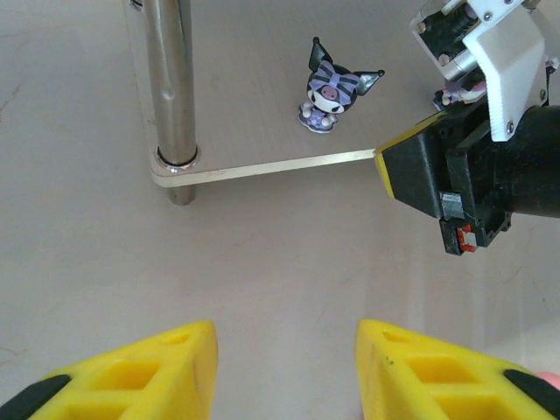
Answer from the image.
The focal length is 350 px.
Prompt: If the shelf leg at pixel [168, 17] and the striped purple bow swapped places, would the shelf leg at pixel [168, 17] look bigger to the camera afterward?
Response: no

Prompt: Suppose the polished round metal leg at pixel [181, 196] gets carried past the striped purple bow to its far side. Would it go left or right across the image?
Response: right

Prompt: If you ran np.fliplr on the photo, which side would the polished round metal leg at pixel [181, 196] appear on, left or right?
Response: right

Prompt: Which half of the photo should I crop off to remove the shelf leg at pixel [168, 17], right or left?
Response: left

Prompt: From the camera's view, does putting your hand on the left side of the shelf leg at pixel [168, 17] and pushing move the shelf leg at pixel [168, 17] toward the striped purple bow?
Response: yes

Prompt: If a photographer sorted just the striped purple bow and the shelf leg at pixel [168, 17] into near and far layers, would the striped purple bow go in the foreground or the background?
Response: the background

